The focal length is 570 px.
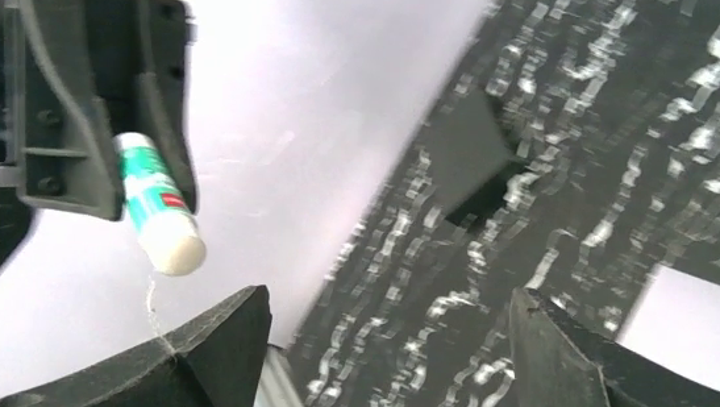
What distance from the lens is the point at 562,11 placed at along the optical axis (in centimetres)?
65.8

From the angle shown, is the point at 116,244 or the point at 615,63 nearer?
the point at 615,63

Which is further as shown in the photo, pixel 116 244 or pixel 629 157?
pixel 116 244

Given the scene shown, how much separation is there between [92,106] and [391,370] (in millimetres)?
453

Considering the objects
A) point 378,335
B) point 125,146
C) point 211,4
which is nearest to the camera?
point 125,146

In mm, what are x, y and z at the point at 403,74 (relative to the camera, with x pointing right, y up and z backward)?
(65, 186, -834)

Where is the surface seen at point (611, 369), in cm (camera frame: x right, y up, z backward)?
(3.8, -2.5, -8.2)

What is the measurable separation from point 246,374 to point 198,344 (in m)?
0.032

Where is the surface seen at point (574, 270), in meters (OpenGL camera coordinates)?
(0.186, -0.058, -0.475)

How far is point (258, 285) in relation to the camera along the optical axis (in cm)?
84.1

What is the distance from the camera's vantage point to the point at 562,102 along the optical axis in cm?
58.6

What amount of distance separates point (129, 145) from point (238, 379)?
0.142 m

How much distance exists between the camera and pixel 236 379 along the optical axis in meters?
0.123

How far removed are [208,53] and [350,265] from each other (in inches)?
12.82

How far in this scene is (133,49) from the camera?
28.7 centimetres

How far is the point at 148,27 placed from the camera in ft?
0.915

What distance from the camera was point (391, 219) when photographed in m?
0.753

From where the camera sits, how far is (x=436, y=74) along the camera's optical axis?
848 millimetres

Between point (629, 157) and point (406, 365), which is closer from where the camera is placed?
point (629, 157)

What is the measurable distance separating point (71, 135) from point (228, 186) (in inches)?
20.80

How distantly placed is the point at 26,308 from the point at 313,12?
51.7 cm

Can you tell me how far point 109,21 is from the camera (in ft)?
0.927

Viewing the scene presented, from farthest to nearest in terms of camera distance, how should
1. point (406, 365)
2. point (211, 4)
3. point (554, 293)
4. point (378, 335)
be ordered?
1. point (211, 4)
2. point (378, 335)
3. point (406, 365)
4. point (554, 293)
